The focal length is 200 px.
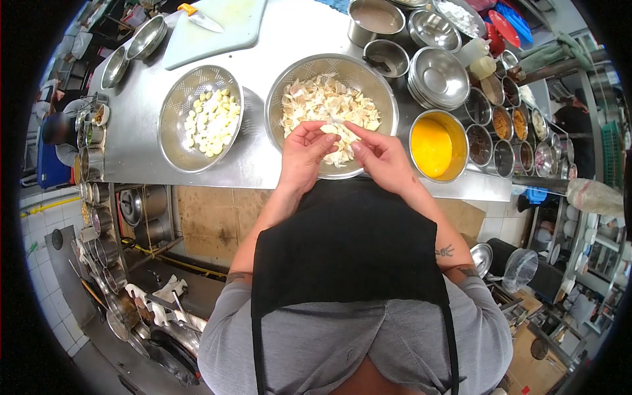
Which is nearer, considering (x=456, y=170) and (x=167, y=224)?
(x=456, y=170)

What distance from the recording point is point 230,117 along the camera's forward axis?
46.6 cm

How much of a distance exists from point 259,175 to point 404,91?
46.7cm

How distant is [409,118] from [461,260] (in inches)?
15.40

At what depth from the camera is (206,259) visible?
4.349ft

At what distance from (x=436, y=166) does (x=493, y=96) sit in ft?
1.188

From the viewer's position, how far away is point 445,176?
1.482 ft

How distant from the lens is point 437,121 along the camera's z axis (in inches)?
18.08

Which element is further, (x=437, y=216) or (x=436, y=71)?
(x=436, y=71)

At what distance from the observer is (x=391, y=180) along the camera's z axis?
0.990 feet

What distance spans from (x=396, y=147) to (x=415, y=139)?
0.233 m

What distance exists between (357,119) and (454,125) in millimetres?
251

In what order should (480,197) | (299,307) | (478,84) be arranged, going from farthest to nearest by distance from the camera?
(480,197)
(478,84)
(299,307)

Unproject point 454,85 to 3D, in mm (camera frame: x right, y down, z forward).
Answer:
(333, -295, 412)

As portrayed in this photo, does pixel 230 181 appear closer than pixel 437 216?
No

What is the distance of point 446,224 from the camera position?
1.063ft

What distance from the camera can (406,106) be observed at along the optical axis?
19.94 inches

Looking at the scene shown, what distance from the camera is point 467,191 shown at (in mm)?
561

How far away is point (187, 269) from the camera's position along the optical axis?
45.34 inches

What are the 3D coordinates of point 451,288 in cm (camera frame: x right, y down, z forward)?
(15.7, 12.1, 20.9)

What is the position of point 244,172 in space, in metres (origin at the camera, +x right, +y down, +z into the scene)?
(-0.235, -0.061, 0.516)

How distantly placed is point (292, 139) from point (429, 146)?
1.165 ft

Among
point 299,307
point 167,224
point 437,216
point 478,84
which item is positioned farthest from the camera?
point 167,224
